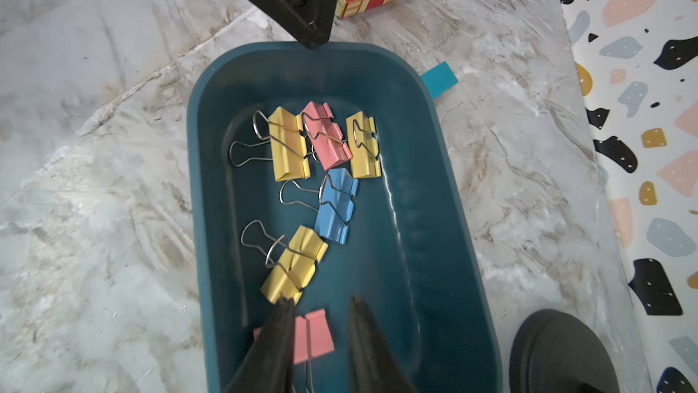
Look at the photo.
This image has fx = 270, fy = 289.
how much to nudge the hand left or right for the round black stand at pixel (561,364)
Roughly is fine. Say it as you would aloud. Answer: twenty-one centimetres right
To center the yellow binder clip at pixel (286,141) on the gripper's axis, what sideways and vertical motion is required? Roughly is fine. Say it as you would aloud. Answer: three centimetres left / one centimetre up
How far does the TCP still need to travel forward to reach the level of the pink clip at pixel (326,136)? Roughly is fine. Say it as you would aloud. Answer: thirteen centimetres
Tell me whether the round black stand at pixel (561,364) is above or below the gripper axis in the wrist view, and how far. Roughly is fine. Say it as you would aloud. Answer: sixteen centimetres down
